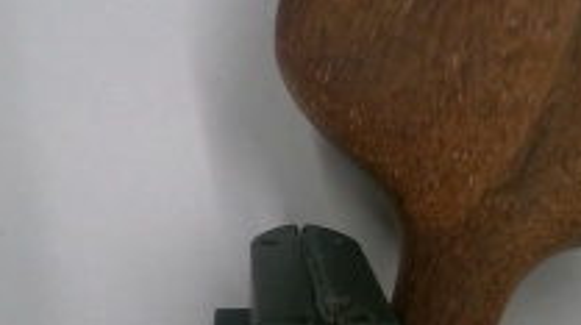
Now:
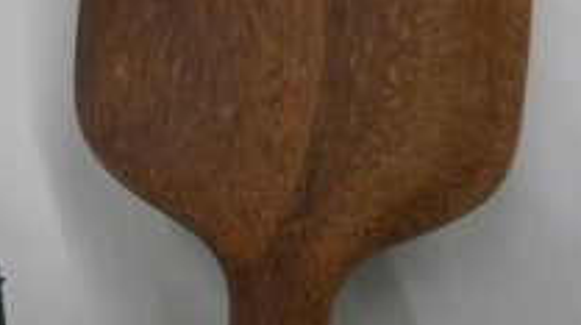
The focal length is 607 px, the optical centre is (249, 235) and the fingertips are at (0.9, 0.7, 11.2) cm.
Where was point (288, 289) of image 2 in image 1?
[478, 267]
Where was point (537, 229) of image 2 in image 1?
out of view
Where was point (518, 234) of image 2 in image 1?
out of view
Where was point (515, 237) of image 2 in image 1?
out of view
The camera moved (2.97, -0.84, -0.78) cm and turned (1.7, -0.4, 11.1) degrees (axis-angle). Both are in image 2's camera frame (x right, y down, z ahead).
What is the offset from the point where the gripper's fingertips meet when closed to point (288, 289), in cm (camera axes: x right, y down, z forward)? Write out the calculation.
Match in image 1: (478, 267)
Lens distortion: small
Without the rotation = (478, 267) rotated by (-1.7, 0.4, -11.1) degrees = (487, 240)
Shift in x = 487 − 288 = 199 px
Pixels from centre = 487 − 249 = 238 px
Depth = (focal length × move right − pixels from centre × move ahead) / shift = (607 × 2.97 − 238 × (-0.78)) / 199 = (1802.79 − (-185.64)) / 199 = 1988.43 / 199 = 10.0 cm
Right of the camera = (x − centre x) × depth / focal length = (288 − 249) × 10.0 / 607 = 0.6 cm
Down from the camera = (y − centre y) × depth / focal length = (289 − 235) × 10.0 / 607 = 0.9 cm
Offset = (right, down, depth) − fingertips = (0.6, 0.9, 10.0) − (0.9, 0.7, 11.2) = (-0.3, 0.2, -1.2) cm
Between the fingers? yes
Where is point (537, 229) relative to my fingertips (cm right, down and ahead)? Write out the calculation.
Match in image 1: out of view, so can't triangulate
Depth ≈ 13.6 cm
Right of the camera = (x − centre x) × depth / focal length = (537 − 249) × 13.6 / 607 = 6.5 cm
Down from the camera = (y − centre y) × depth / focal length = (229 − 235) × 13.6 / 607 = -0.1 cm
Offset = (right, down, depth) − fingertips = (6.5, -0.1, 13.6) − (0.9, 0.7, 11.2) = (5.6, -0.8, 2.4) cm
Between the fingers? no
